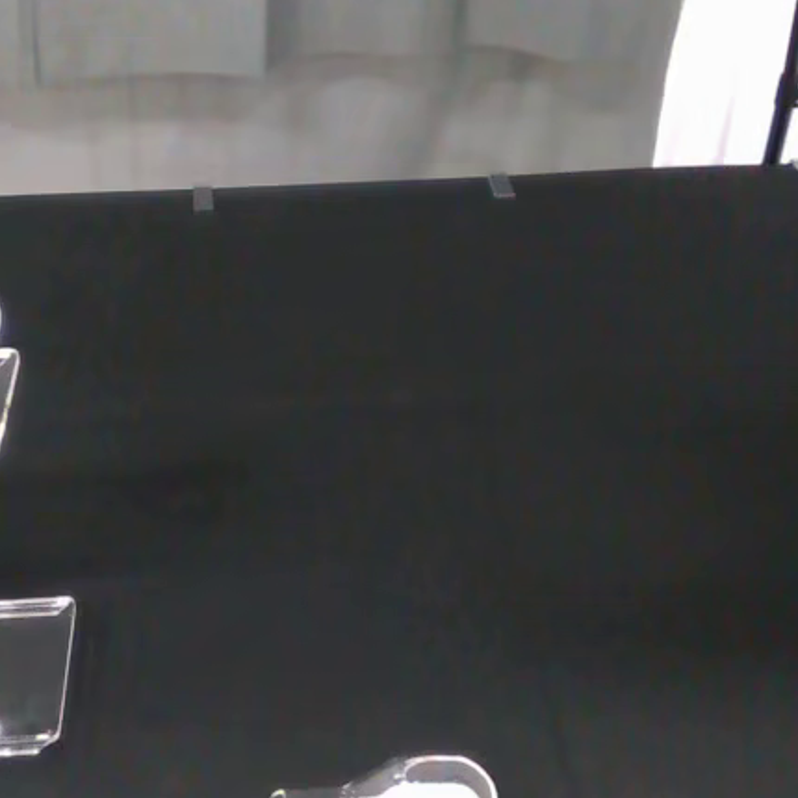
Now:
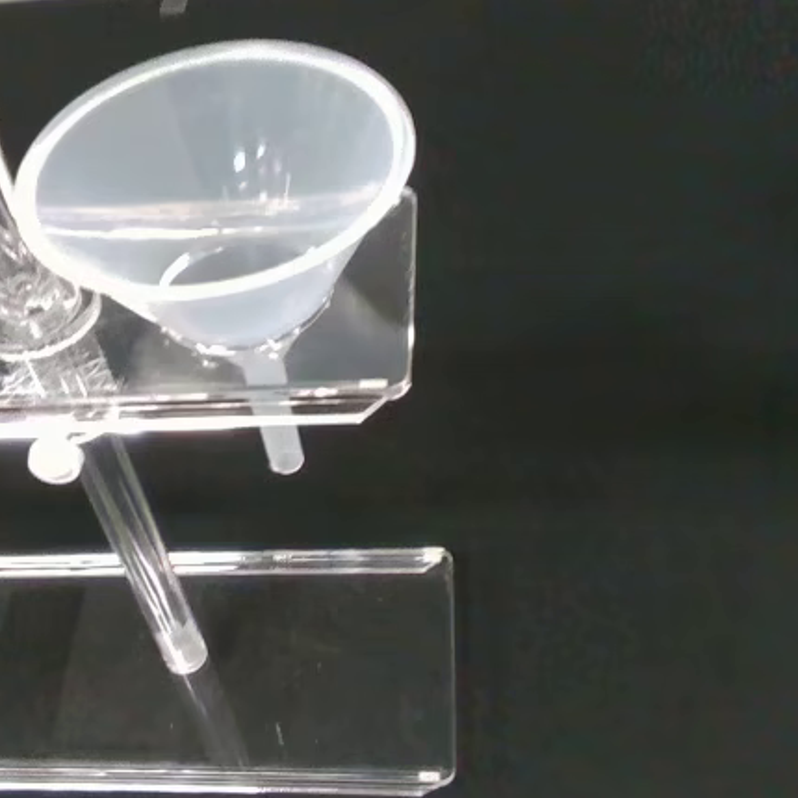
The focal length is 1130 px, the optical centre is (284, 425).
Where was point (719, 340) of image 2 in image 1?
[272, 464]
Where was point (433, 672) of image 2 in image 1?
[54, 677]
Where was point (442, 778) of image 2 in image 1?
[51, 737]
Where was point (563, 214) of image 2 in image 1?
[183, 380]
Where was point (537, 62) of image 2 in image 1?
[180, 275]
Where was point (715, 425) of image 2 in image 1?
[261, 518]
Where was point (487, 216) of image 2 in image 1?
[131, 380]
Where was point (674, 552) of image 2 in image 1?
[223, 596]
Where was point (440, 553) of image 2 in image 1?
[68, 601]
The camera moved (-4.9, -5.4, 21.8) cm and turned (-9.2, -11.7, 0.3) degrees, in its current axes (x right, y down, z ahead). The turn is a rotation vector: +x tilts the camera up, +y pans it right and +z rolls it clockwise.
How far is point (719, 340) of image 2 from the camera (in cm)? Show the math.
Same point in image 1: (272, 464)
Lens distortion: small
Without the rotation = (272, 464) rotated by (9.2, 11.7, -0.3) degrees = (507, 280)
Parallax in x = 507 - 719 = -212 px
Pixels from centre = 507 - 284 = 223 px
Depth = (focal length * move right - pixels from centre * move ahead) / parallax = (1130 * (-4.9) - 223 * 21.8) / (-212) = (-5537 - 4861.4) / (-212) = -10398.4 / (-212) = 49.0 cm
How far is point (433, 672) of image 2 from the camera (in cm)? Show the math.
Same point in image 1: (54, 677)
Lens distortion: small
Without the rotation = (54, 677) rotated by (9.2, 11.7, -0.3) degrees = (292, 488)
Parallax in y = 488 - 672 = -184 px
Pixels from centre = 488 - 425 = 63 px
Depth = (focal length * move down - pixels from centre * move ahead) / parallax = (1130 * (-5.4) - 63 * 21.8) / (-184) = (-6102 - 1373.4) / (-184) = -7475.4 / (-184) = 40.6 cm
